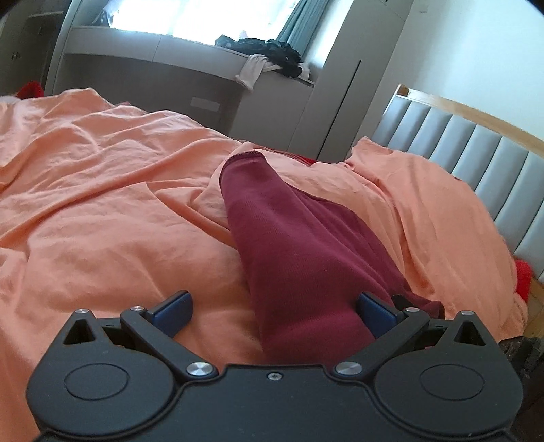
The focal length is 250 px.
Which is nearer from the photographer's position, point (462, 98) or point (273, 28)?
point (462, 98)

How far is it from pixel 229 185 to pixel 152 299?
10.6 cm

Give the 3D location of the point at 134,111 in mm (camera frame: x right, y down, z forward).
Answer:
(-367, -320, 531)

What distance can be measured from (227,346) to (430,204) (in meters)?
0.618

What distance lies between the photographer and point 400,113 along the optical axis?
1289 mm

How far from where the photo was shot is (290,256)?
13.9 cm

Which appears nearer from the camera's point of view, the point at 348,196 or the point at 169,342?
the point at 169,342

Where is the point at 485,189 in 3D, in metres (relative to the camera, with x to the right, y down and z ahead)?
(0.916, -0.193, 0.810)

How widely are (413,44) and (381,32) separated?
286mm

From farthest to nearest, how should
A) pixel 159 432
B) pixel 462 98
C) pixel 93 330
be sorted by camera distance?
1. pixel 462 98
2. pixel 93 330
3. pixel 159 432

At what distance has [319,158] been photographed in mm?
2021

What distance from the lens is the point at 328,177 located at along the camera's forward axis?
485mm

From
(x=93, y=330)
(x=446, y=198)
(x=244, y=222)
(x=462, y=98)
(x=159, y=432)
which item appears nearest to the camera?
(x=159, y=432)

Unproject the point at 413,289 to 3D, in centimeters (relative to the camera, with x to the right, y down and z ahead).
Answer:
(22.5, 9.0, 36.2)

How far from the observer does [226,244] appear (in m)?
0.203

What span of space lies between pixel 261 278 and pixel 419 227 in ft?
1.544

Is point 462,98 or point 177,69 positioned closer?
point 462,98

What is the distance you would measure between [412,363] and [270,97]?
1.850 metres

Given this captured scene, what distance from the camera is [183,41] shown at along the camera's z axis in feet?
3.966

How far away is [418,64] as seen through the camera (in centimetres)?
140.8

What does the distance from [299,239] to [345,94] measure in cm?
203.4

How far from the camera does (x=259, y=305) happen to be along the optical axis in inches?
5.00

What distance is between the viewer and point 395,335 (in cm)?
7.6
